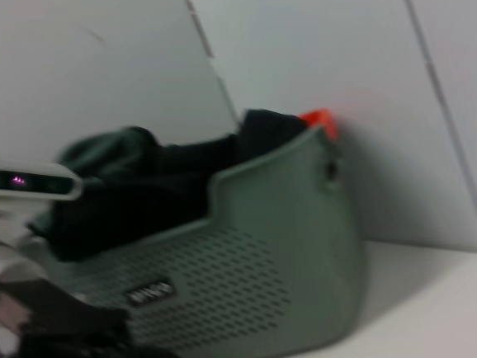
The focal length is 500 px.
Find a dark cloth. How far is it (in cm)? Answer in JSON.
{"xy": [145, 188], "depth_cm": 50.2}
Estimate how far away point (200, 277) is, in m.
0.484
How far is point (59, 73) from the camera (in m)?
0.762
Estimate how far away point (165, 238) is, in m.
0.481
